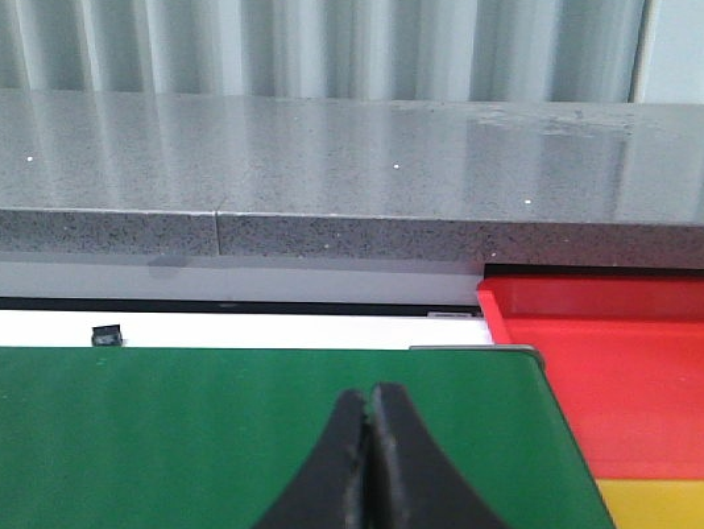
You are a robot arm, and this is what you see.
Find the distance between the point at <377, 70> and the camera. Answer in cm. Around 95.6 cm
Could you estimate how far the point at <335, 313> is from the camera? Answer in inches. Around 22.6 in
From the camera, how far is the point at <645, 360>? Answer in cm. Around 49.2 cm
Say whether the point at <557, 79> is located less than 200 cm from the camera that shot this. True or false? True
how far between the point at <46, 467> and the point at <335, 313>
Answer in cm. Around 31.1 cm
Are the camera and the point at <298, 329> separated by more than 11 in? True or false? True
